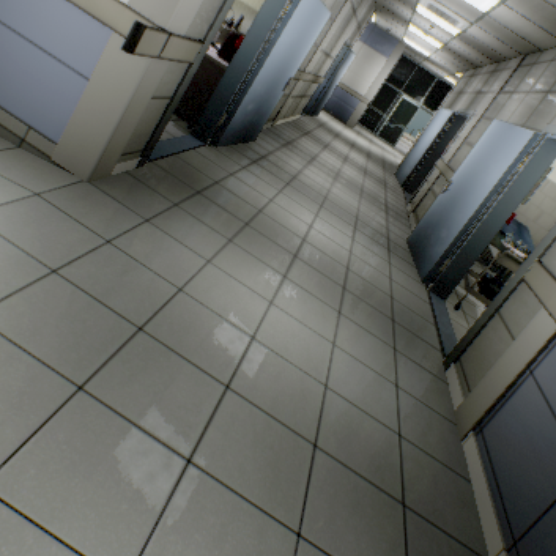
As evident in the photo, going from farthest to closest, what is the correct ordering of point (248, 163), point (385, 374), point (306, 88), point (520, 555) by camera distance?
point (306, 88)
point (248, 163)
point (385, 374)
point (520, 555)

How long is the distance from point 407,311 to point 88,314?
316 cm

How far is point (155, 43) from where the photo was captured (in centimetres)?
284

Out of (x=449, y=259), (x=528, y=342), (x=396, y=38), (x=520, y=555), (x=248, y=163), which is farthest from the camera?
(x=396, y=38)

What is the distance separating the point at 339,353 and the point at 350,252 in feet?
6.75

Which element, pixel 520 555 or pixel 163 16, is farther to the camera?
pixel 163 16

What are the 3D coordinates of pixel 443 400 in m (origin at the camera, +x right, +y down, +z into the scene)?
(1.17, 0.83, 3.70)

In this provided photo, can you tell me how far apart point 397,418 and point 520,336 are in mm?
983

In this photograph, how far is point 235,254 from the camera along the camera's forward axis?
12.3 ft

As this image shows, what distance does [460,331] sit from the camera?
5169 mm

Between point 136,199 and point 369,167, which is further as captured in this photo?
point 369,167

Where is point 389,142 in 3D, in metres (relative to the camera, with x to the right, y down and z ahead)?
(4.59, -5.60, 19.76)

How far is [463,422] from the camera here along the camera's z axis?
344 cm

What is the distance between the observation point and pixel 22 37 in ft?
10.3

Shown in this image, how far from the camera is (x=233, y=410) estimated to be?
8.02 ft

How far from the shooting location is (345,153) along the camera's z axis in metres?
11.1

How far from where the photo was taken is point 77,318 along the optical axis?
2352 mm

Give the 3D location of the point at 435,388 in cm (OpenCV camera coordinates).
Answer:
(115, 76, 379)

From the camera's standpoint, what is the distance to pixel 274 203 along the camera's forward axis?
5.24 meters

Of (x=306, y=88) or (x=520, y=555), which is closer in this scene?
(x=520, y=555)

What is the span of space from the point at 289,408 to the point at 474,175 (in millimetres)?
4356

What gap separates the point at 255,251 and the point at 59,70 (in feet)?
6.19

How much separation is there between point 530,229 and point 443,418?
6.31 meters
